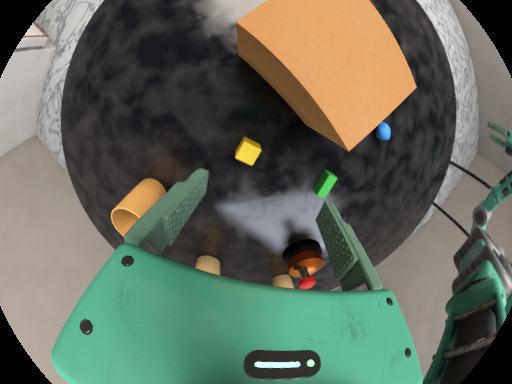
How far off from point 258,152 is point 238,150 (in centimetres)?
2.7

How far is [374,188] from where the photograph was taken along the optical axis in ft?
0.999

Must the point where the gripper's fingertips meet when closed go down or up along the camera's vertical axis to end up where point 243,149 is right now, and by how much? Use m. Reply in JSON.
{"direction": "up", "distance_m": 0.060}

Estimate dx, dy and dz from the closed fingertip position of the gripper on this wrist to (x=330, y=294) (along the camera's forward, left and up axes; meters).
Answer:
(-0.101, -0.016, -0.030)

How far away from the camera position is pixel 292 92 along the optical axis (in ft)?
0.460

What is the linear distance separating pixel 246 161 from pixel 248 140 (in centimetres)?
3.0

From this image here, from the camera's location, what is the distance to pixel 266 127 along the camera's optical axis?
227mm

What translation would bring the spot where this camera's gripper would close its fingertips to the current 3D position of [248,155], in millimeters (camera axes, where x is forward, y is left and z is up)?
(75, 19, 53)

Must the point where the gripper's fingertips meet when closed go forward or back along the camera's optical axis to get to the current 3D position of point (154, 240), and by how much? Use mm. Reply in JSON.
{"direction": "back", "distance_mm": 76}

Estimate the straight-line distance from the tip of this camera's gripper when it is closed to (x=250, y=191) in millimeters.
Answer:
139

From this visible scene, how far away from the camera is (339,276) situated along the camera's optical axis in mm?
90

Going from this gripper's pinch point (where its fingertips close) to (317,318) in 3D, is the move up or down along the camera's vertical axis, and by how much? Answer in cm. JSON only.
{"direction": "down", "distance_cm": 3.2}

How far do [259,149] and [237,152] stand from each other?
0.096 ft

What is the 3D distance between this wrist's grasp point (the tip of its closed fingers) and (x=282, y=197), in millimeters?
155

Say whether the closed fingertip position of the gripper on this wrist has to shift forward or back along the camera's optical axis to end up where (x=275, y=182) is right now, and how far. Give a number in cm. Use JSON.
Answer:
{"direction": "forward", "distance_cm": 13.2}

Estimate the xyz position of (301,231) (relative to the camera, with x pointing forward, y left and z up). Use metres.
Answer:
(0.350, -0.099, -0.086)

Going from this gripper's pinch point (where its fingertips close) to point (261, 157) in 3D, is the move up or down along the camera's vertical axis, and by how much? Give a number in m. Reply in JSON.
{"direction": "up", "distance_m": 0.057}

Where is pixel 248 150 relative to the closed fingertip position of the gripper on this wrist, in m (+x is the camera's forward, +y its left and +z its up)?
(0.071, 0.018, 0.059)

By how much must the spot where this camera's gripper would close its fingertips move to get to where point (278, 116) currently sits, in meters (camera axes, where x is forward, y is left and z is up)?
(0.074, -0.023, 0.110)

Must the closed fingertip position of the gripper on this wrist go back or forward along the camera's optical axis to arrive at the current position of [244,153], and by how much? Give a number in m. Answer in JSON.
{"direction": "forward", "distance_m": 0.073}
